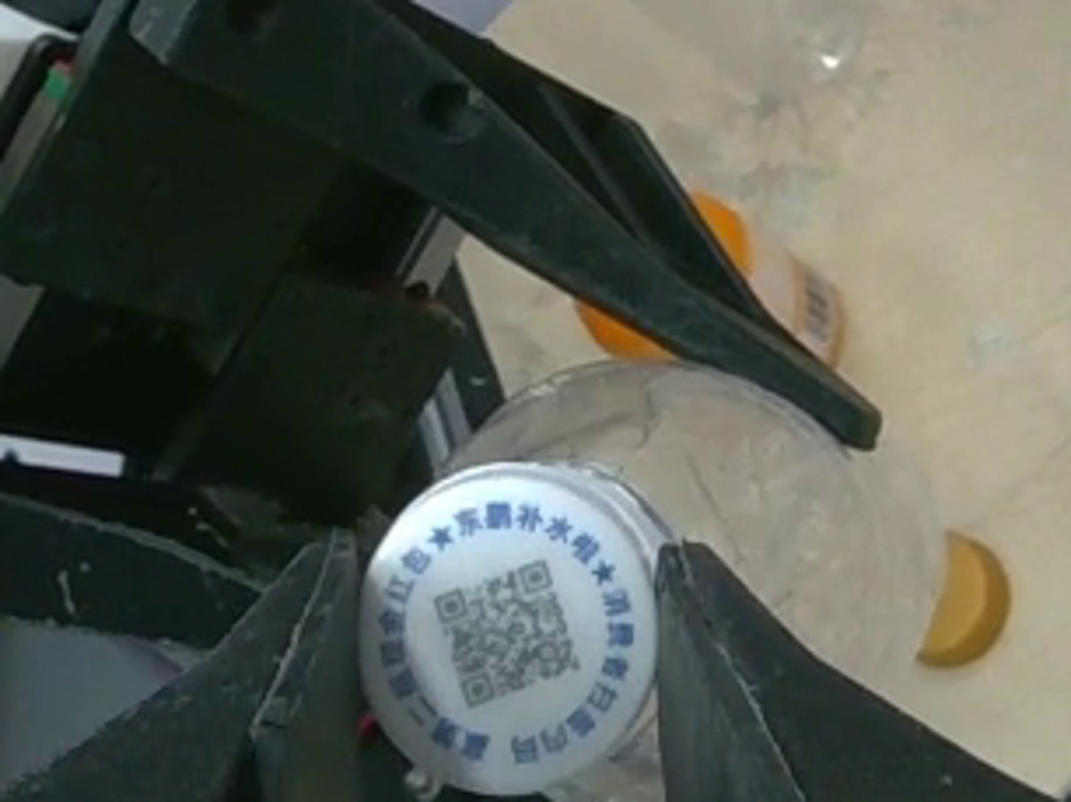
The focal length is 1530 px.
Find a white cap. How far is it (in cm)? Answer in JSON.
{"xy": [505, 635], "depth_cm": 13.2}
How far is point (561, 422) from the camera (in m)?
0.21
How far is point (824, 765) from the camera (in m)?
0.08
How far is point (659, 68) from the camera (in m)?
0.68
